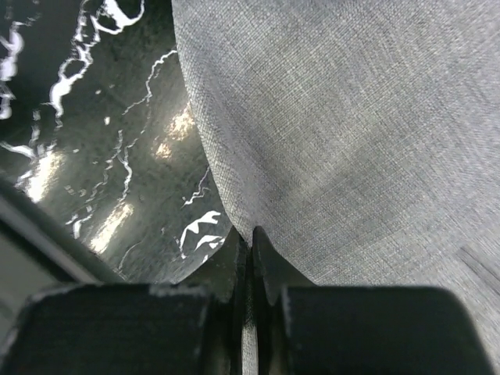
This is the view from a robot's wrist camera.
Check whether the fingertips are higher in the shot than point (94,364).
yes
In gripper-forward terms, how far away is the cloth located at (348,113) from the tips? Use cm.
roughly 3.1 cm
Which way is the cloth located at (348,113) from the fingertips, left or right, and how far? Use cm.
4.4 cm to the right
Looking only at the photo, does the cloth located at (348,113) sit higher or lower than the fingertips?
higher
